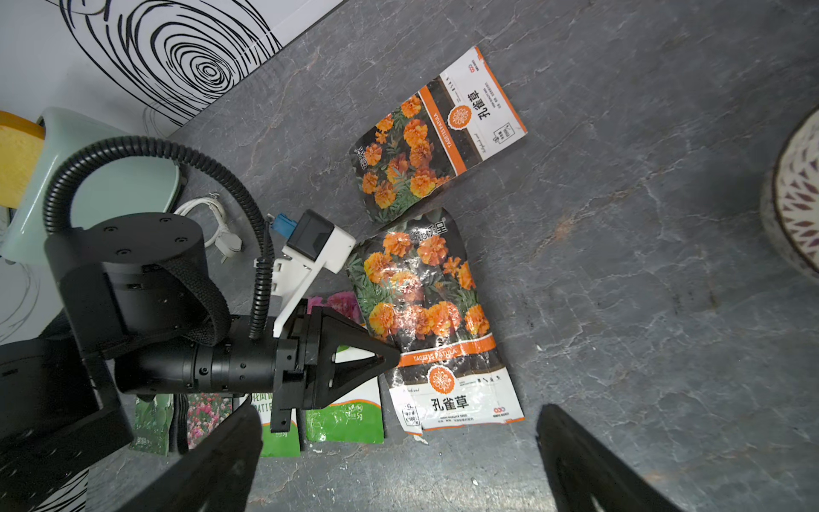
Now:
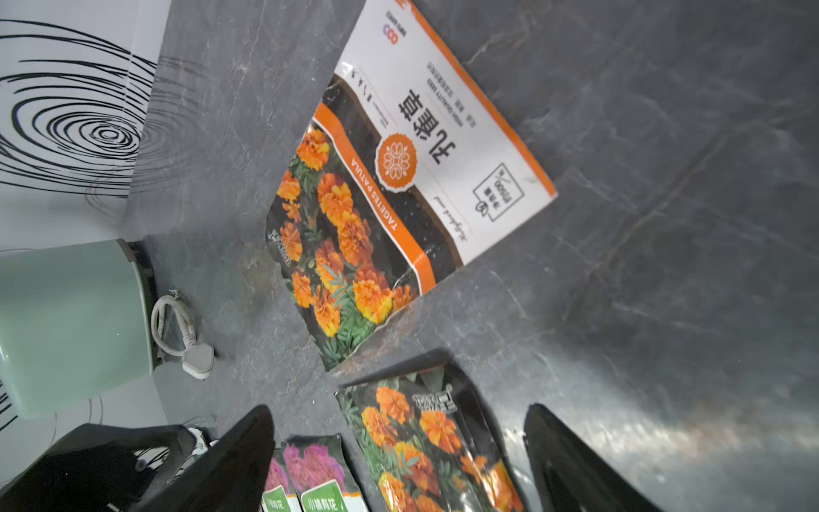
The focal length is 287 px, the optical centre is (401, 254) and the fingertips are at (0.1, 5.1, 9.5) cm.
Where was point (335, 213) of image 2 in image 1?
[412, 140]
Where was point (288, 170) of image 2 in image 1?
[390, 114]
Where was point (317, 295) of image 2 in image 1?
[381, 185]
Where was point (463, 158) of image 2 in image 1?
[492, 119]
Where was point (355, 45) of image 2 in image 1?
[452, 68]
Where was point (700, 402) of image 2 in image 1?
[563, 214]
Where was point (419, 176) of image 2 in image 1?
[469, 124]
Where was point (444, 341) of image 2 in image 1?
[460, 205]
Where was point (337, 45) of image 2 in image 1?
[440, 66]
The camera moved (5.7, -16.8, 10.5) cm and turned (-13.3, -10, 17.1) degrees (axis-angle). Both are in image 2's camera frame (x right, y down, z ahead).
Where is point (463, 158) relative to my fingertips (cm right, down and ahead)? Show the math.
In image 1: (492, 119)
Lens distortion: small, but non-square pixels can throw off triangulation
Estimated depth ≈ 11.6 cm
Right of the camera ≈ 2.5 cm
Down from the camera ≈ -3.7 cm
Offset = (right, down, depth) - fingertips = (2.5, -3.7, 11.6) - (0.1, 5.1, 9.5) = (2.4, -8.8, 2.1) cm
Between the fingers? no
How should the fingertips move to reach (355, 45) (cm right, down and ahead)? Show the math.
In image 1: (452, 68)
Lens distortion: small, but non-square pixels can throw off triangulation
Estimated depth ≈ 13.5 cm
Right of the camera ≈ -2.1 cm
Down from the camera ≈ -9.2 cm
Offset = (right, down, depth) - fingertips = (-2.1, -9.2, 13.5) - (0.1, 5.1, 9.5) = (-2.2, -14.3, 4.0) cm
Between the fingers? no
